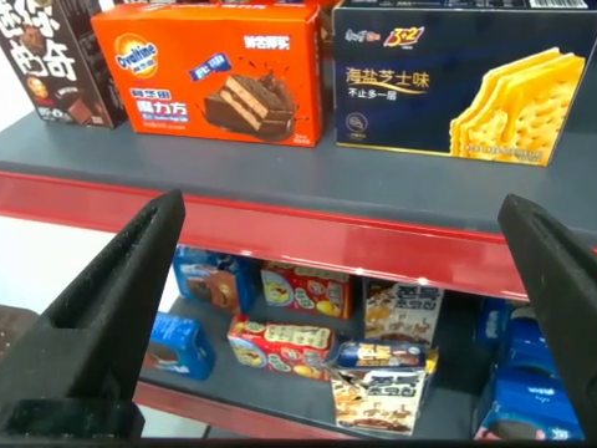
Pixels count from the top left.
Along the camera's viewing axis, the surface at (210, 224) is 290 millimetres out.
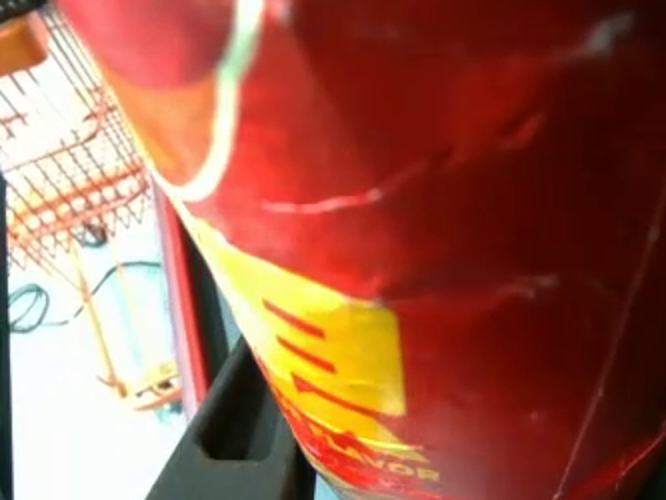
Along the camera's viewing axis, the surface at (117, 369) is 1253 millimetres out.
